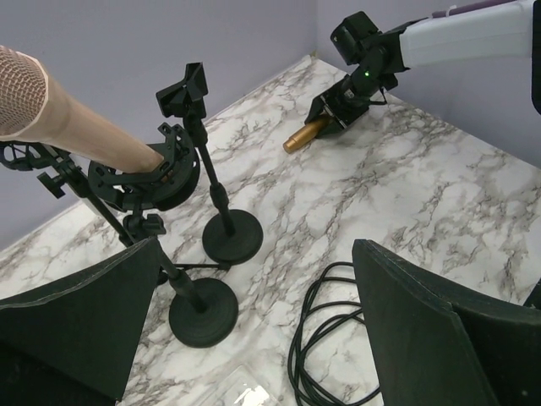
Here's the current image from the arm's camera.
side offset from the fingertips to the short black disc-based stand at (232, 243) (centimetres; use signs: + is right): -6.3
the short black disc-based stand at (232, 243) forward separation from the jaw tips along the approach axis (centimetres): 24.2
